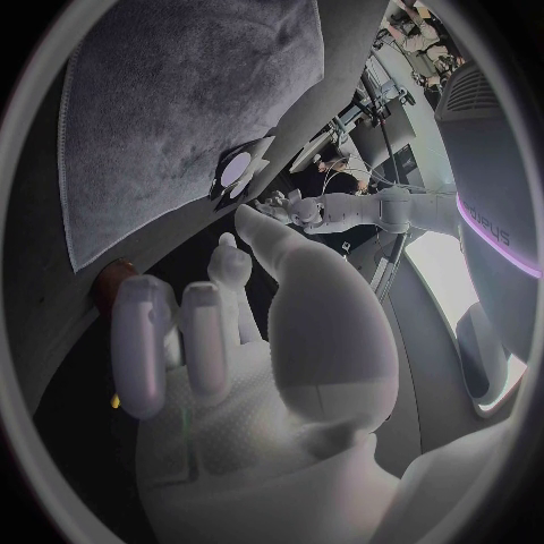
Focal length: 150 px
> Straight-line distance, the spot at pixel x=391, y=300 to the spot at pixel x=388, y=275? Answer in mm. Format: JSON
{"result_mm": 1479}
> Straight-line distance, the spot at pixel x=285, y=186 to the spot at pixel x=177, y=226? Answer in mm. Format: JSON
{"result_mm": 2290}
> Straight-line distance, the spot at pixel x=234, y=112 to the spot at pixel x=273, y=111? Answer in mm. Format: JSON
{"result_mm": 100}
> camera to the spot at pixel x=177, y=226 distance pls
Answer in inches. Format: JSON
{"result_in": 10.9}
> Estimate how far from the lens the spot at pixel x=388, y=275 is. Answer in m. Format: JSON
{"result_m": 0.662}
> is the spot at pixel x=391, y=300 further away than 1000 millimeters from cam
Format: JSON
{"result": true}
